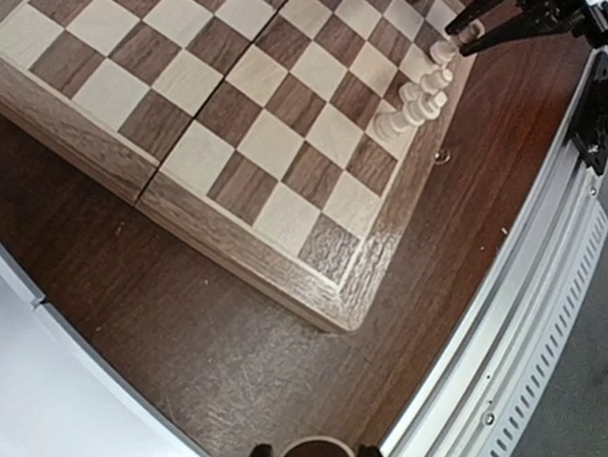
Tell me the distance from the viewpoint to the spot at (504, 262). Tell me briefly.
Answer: Estimated at 14.0 in.
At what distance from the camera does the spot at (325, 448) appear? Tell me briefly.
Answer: It's roughly 3.3 in from the lens.
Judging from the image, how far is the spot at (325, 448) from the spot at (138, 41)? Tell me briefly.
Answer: approx 8.7 in
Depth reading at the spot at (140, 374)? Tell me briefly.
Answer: Its depth is about 9.0 in.
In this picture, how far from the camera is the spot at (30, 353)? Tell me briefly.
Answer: Around 7.9 in.
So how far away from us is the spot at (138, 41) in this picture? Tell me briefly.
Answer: About 8.8 in from the camera.
